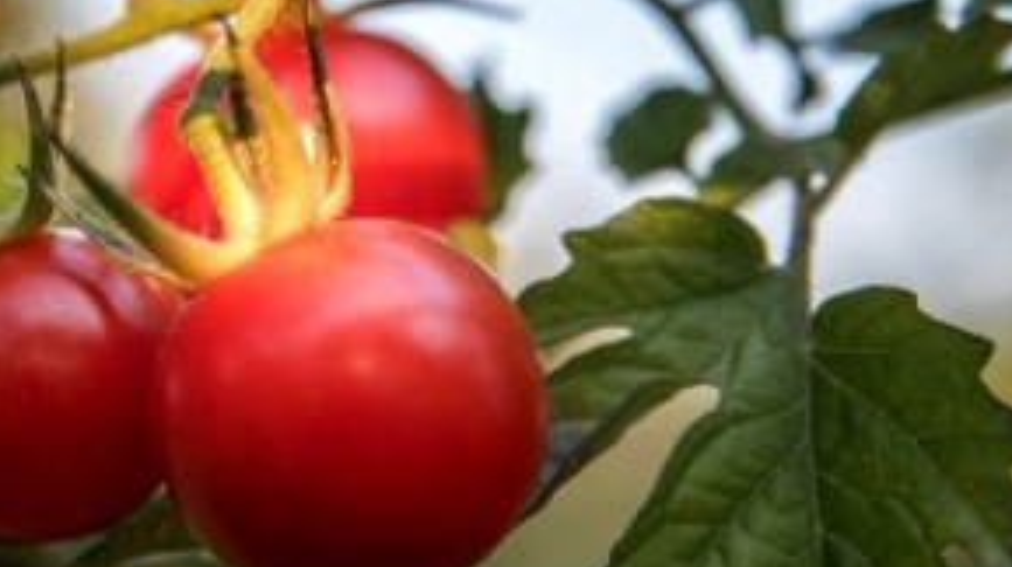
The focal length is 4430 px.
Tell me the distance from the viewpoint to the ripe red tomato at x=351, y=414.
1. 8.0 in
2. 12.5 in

2. 12.5 in

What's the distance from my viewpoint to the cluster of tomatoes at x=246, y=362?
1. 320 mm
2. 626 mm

1. 320 mm

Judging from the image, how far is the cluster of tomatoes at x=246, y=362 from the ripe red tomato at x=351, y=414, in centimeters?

0.9 cm

